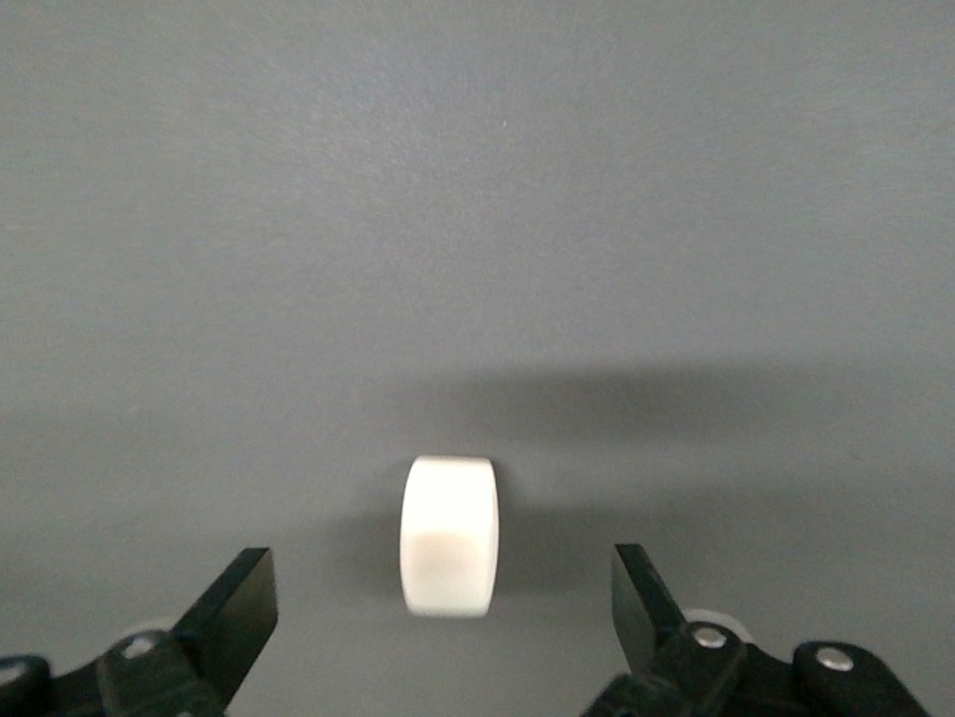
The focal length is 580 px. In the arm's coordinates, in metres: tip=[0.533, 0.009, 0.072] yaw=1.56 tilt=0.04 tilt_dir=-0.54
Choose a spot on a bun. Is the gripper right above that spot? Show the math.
Bun: pixel (448, 516)
Where the gripper would land: (457, 512)
Offset right in the picture ≈ -0.003 m
Offset up in the picture ≈ -0.001 m
Picture right, in the arm's axes = (cos(yaw), sin(yaw)) = (cos(1.56), sin(1.56)) = (0.011, 1.000)
Picture up, in the arm's axes = (-sin(yaw), cos(yaw)) = (-1.000, 0.011)
Move = offset right * picture right + offset up * picture up = -0.003 * (0.011, 1.000) + (-0.001) * (-1.000, 0.011) = (0.001, -0.003) m
New position = tip + move = (0.533, 0.009) + (0.001, -0.003) = (0.534, 0.006) m
Length of the move = sqrt(0.001^2 + (-0.003)^2) = 0.003 m
Lined up (within 0.02 m)? 0.003 < 0.02, so yes
